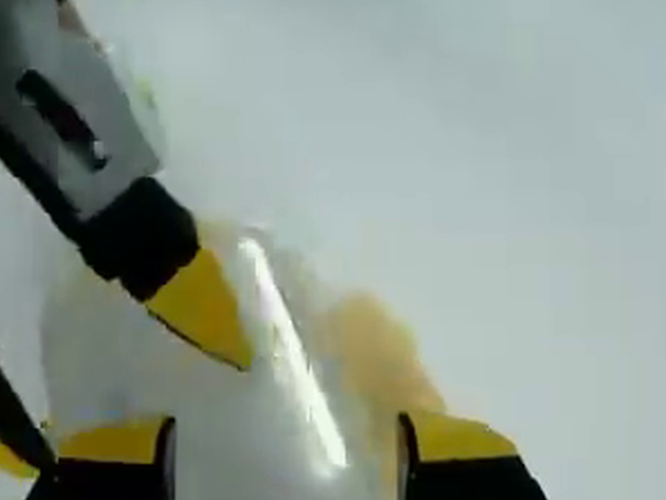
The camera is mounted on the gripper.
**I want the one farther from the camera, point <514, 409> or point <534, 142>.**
point <534, 142>

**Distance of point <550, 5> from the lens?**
36 centimeters

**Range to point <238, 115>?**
31 centimeters

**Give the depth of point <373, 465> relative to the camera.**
20 centimeters

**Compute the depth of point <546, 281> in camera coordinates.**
24 centimeters

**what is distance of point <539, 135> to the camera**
29 centimeters

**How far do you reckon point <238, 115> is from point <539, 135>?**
20 centimeters

